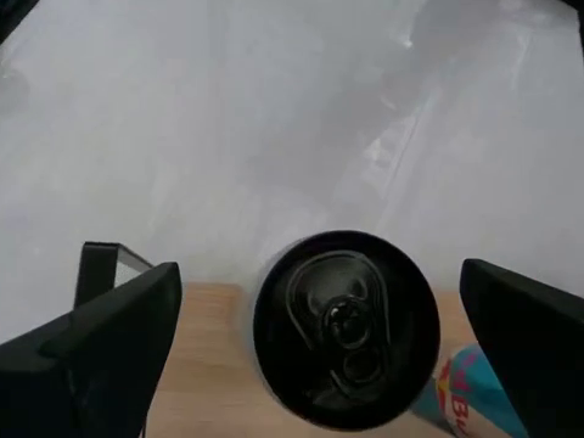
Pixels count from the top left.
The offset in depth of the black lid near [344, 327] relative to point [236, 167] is -21cm.
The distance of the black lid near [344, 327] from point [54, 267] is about 25cm.
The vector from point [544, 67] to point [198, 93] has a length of 35cm.
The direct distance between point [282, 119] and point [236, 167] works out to 6cm.
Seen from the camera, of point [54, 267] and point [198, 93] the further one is point [198, 93].
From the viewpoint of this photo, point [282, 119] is 34cm away.
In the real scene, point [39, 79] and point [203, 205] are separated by 17cm, point to point.
